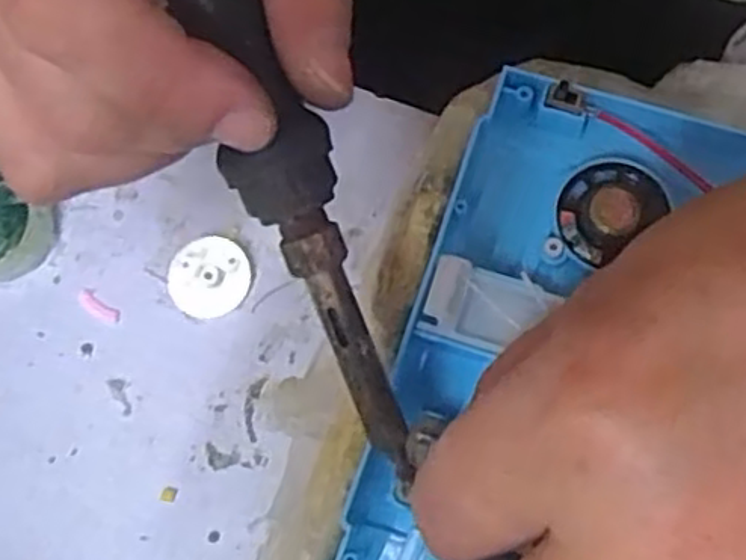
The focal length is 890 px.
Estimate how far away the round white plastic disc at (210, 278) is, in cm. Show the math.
Endpoints: (166, 277), (254, 277)
Real size ≈ 2.6 cm
Apparent size = 254 - 166 = 88 px
Depth = focal length * real size / apparent size = 890 * 2.6 / 88 = 26.3 cm
